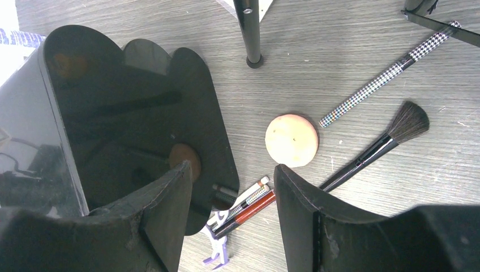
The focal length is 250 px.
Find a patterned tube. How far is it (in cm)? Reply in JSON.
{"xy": [438, 38], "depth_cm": 19.3}
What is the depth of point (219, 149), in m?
0.307
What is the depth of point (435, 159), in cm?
21.3
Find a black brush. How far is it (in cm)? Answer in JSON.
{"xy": [410, 124], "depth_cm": 20.9}
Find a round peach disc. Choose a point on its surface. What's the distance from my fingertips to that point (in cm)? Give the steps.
Where the fingertips would meet: at (232, 168), depth ≈ 14.9 cm
Round peach disc: at (290, 134), depth ≈ 26.5 cm
Ahead = object depth - fingertip depth = 26.5 - 14.9 = 11.6 cm
Right of the fingertips ≈ 6.1 cm
Down from the fingertips ≈ -2.3 cm
Total distance = √(ahead² + right² + down²) = √(11.6² + 6.1² + (-2.3)²) = 13.3 cm
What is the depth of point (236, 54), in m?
0.296
